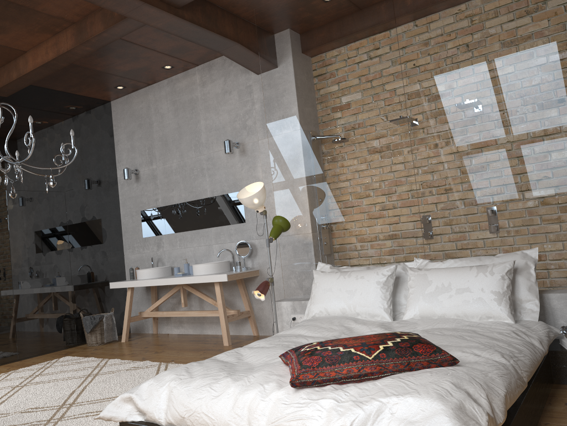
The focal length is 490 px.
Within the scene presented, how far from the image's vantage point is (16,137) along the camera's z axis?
599 cm

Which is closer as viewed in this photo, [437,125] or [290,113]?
[437,125]

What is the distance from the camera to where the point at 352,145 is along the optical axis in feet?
14.1

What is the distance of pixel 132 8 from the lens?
4.05 metres

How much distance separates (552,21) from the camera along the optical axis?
11.2ft

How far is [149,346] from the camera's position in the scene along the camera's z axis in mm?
5697

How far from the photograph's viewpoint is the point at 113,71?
240 inches

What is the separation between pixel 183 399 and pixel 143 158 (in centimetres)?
499

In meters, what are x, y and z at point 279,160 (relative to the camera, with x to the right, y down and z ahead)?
(-0.04, -0.51, 4.73)

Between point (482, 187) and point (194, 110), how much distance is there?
12.6 ft

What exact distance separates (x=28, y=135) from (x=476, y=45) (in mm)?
5233

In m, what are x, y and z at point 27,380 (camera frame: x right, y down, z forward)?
(-2.38, 1.56, 4.58)

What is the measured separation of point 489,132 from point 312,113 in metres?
1.57

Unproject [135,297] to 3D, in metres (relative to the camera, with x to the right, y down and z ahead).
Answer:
(-2.08, 1.18, 6.91)

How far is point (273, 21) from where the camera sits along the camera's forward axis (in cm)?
476

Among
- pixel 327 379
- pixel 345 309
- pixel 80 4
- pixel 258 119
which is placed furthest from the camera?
pixel 258 119

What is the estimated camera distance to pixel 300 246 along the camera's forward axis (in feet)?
15.1

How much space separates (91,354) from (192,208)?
207 centimetres

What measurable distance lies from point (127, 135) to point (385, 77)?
4214 millimetres

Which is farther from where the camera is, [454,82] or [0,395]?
[0,395]

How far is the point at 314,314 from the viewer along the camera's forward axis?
378 cm

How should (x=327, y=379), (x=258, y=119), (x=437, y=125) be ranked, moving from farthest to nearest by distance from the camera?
(x=258, y=119), (x=437, y=125), (x=327, y=379)

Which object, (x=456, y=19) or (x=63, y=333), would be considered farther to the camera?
(x=63, y=333)
